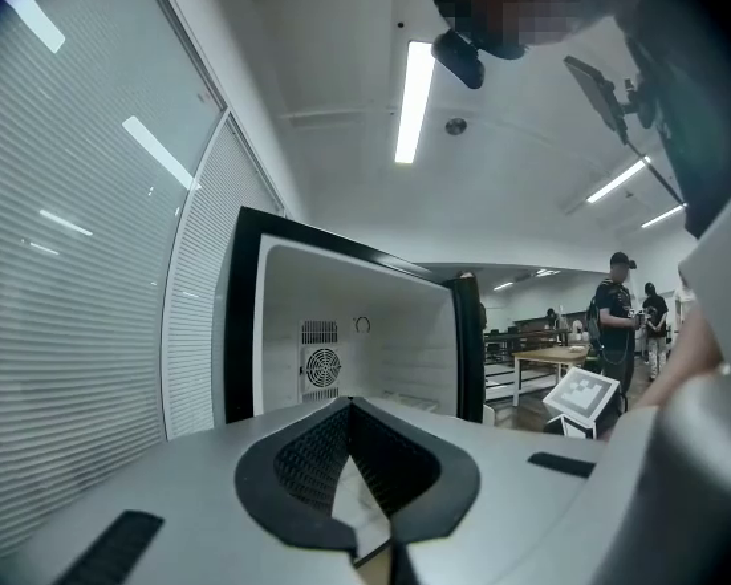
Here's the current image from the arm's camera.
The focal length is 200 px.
[request] Along the viewing direction, how far away is the surface at (479, 194)? (Unit: meters) Digits only.
[reply] 2.8
[request] Which of the surface at (327, 373) or the surface at (397, 131) is the shorter distance from the camera?
[reply] surface at (327, 373)
[request] What's the z-distance of the surface at (508, 311) from the camera? (Unit: meters) Digits only.
[reply] 4.0
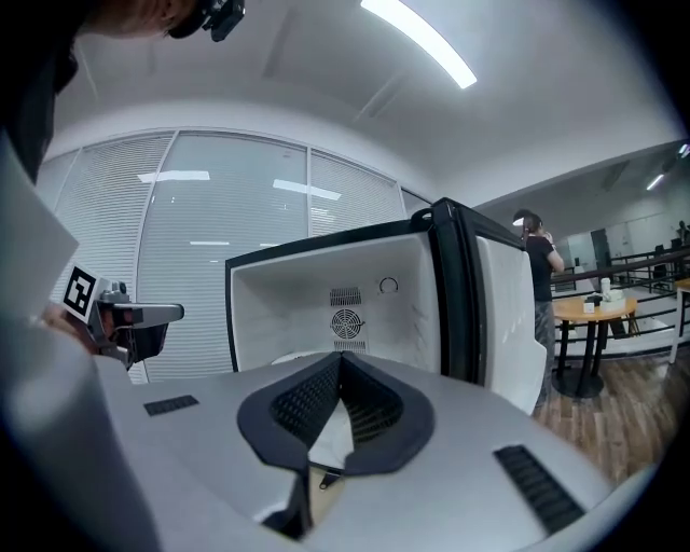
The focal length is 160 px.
[request] Along the viewing direction, how far away is the surface at (409, 165)? (Unit: meters) Digits only.
[reply] 2.0
[request] Which of the surface at (388, 167) or the surface at (404, 306) is the shorter distance from the camera?
[reply] surface at (404, 306)
[request] What's the z-distance of the surface at (360, 170) from the camera? (Unit: meters) Digits only.
[reply] 1.5
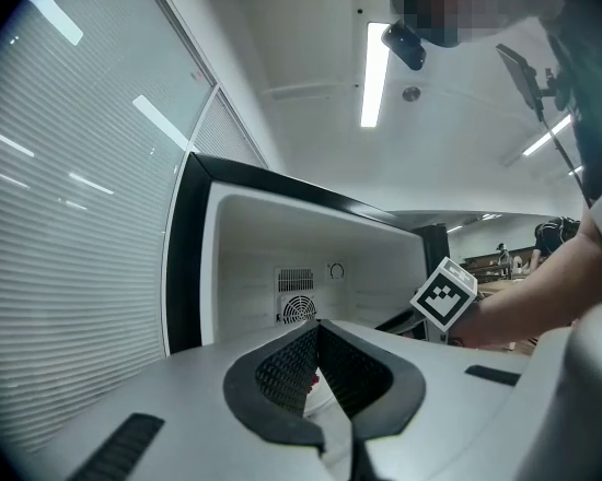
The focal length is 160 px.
[request] Along the viewing direction, how far away is the surface at (393, 182)? (Unit: meters) Digits only.
[reply] 2.7
[request] Which of the surface at (421, 273) or the surface at (265, 367) is the shorter distance from the camera?
[reply] surface at (265, 367)
[request] What's the z-distance of the surface at (203, 280) from the camera? (Unit: meters) Digits only.
[reply] 0.1
